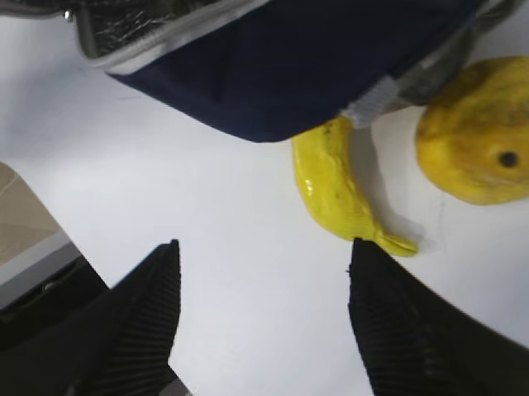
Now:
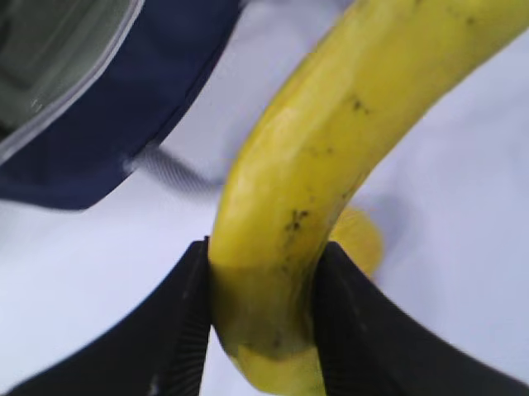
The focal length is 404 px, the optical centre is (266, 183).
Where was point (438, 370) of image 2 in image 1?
on the gripper
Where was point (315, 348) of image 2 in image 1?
moved
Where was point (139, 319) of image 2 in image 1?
on the gripper
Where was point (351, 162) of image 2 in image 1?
moved
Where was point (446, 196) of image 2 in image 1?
out of view
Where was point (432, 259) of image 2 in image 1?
out of view
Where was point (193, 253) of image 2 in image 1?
on the gripper
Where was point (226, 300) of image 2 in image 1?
moved
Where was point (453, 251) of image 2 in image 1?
out of view
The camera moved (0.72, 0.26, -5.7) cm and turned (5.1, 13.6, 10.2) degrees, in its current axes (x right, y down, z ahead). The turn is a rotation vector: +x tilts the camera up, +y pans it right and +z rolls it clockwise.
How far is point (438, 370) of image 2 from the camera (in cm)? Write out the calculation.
Match in image 1: it moves with the camera, so can't triangulate
Estimated depth ≈ 6.1 cm
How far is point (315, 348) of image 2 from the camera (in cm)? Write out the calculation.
Match in image 1: it moved, so can't triangulate
Estimated depth ≈ 11.3 cm
